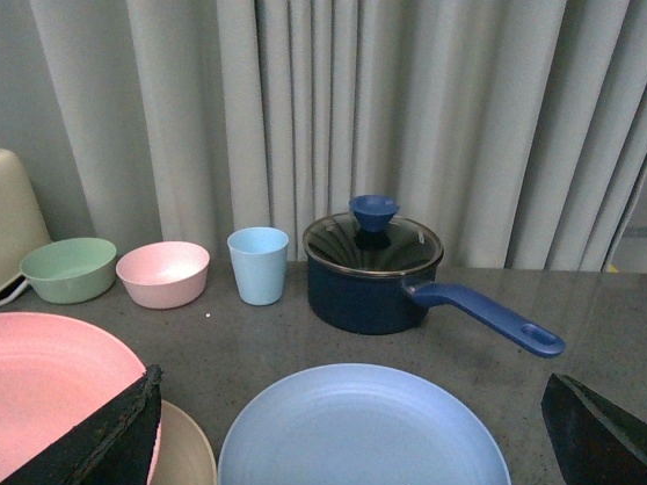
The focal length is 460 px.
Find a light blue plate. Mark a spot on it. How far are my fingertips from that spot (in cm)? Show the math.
Where the fingertips would meet: pixel (346, 387), depth ~ 10.0 cm
Light blue plate: pixel (365, 463), depth ~ 38.2 cm
Forward = object depth - fingertip depth = 38.2 - 10.0 = 28.2 cm
Right of the fingertips ~ 3.8 cm
Down from the fingertips ~ 12.6 cm
Distance = sqrt(forward**2 + right**2 + down**2) = sqrt(28.2**2 + 3.8**2 + 12.6**2) = 31.1 cm
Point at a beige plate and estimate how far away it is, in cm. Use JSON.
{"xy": [182, 480], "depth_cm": 35.0}
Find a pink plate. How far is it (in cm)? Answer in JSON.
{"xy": [19, 393], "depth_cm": 36.3}
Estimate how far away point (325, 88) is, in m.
0.568
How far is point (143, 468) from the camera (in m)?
0.090
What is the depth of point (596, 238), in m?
0.675
